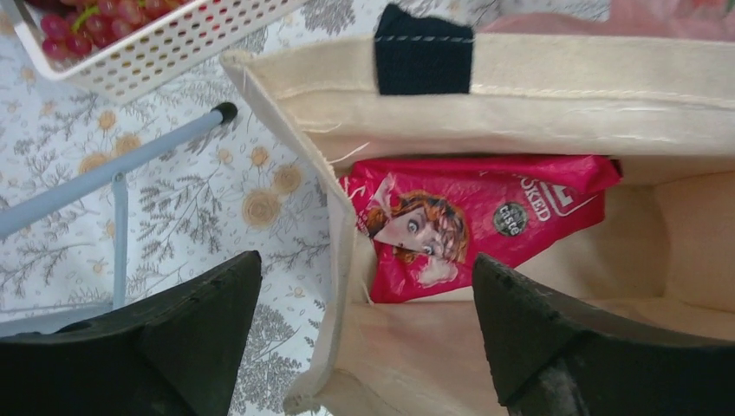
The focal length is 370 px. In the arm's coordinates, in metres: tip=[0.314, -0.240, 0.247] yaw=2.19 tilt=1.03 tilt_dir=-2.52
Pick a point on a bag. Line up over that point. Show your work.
Bag: at (626, 99)
Spot straight below the gripper: (367, 265)
Error right in the image ≈ 0.111 m
Error up in the image ≈ 0.068 m
Image right, in the arm's axes = (cos(yaw), sin(yaw)) = (cos(2.19), sin(2.19)) = (-0.580, 0.814)
Image up, in the arm's axes = (-sin(yaw), cos(yaw)) = (-0.814, -0.580)
Move = error right · image right + error up · image up = 0.111 · (-0.580, 0.814) + 0.068 · (-0.814, -0.580) = (-0.120, 0.051) m
New position = tip + move = (0.314, -0.240) + (-0.120, 0.051) = (0.194, -0.189) m
Distance to move = √((-0.120)² + 0.051²) = 0.130 m
Already lined up (within 0.02 m)? 0.130 ≥ 0.02, so no
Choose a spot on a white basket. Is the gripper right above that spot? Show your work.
White basket: at (149, 56)
Spot straight below the gripper: (367, 265)
Error right in the image ≈ -0.210 m
Error up in the image ≈ 0.195 m
Image right, in the arm's axes = (cos(yaw), sin(yaw)) = (cos(2.19), sin(2.19)) = (-0.580, 0.814)
Image up, in the arm's axes = (-sin(yaw), cos(yaw)) = (-0.814, -0.580)
Move = error right · image right + error up · image up = -0.210 · (-0.580, 0.814) + 0.195 · (-0.814, -0.580) = (-0.037, -0.284) m
New position = tip + move = (0.314, -0.240) + (-0.037, -0.284) = (0.277, -0.524) m
Distance to move = √((-0.037)² + (-0.284)²) = 0.286 m
Lined up (within 0.02 m)? 0.286 ≥ 0.02, so no
